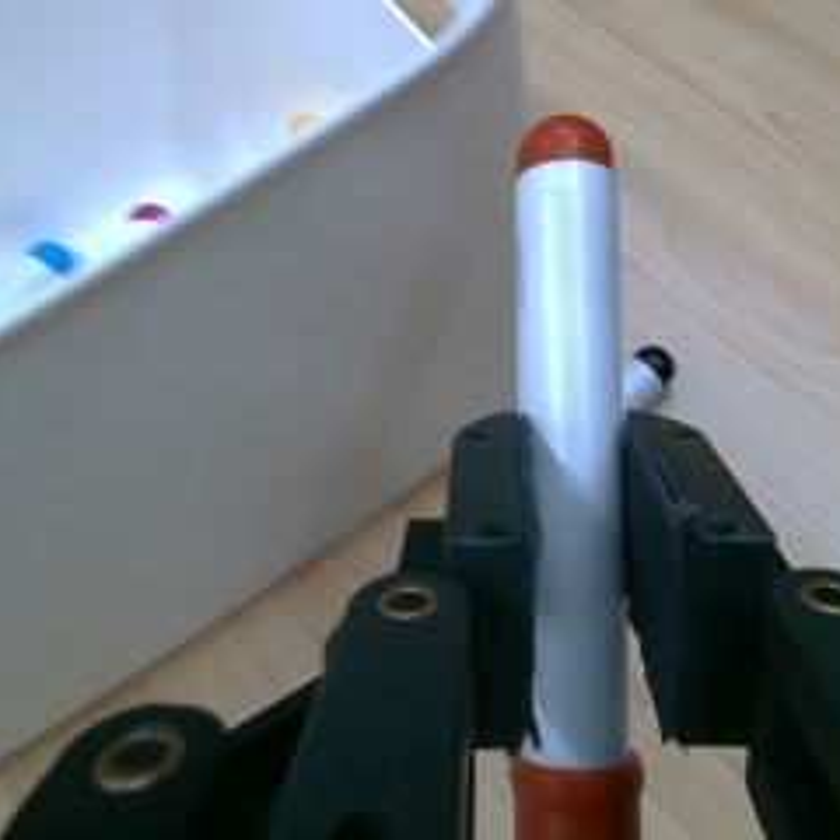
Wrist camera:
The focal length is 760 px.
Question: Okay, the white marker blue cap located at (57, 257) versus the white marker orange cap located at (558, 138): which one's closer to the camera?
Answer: Should be the white marker orange cap.

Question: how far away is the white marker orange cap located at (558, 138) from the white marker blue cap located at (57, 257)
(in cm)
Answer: My estimate is 22.4 cm.

